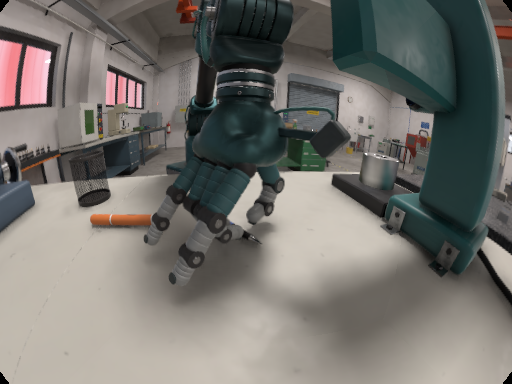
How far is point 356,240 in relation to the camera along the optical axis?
8.99 inches

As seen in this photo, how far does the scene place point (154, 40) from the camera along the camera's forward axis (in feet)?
14.518

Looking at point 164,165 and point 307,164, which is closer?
point 307,164

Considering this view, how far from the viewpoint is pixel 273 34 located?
13.9 cm

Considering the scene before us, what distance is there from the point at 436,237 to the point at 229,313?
27.4 cm

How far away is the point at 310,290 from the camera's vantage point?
0.155 m

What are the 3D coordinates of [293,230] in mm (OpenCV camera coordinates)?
(52, 53, 253)

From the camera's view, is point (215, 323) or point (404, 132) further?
point (404, 132)

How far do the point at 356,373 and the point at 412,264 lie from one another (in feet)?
0.545

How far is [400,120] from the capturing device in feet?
24.210

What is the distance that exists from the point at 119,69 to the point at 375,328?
545.2 centimetres

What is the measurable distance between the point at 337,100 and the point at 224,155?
9034mm

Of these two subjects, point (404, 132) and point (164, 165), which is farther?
point (404, 132)

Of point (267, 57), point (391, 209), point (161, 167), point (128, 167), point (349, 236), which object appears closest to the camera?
point (267, 57)

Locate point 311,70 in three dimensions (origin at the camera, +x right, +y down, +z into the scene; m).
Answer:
(2.350, -5.144, 6.591)

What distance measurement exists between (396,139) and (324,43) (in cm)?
572.5

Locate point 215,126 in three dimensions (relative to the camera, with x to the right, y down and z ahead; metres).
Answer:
(-0.034, -0.056, 0.151)

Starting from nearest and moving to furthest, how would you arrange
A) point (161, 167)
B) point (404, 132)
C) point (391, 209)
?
1. point (391, 209)
2. point (161, 167)
3. point (404, 132)

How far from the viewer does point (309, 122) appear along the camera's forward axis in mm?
7546

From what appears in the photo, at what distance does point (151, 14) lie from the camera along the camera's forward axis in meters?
3.126

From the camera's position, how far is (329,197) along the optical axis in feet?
1.213

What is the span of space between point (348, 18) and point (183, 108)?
718.1 cm

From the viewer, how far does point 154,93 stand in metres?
5.685
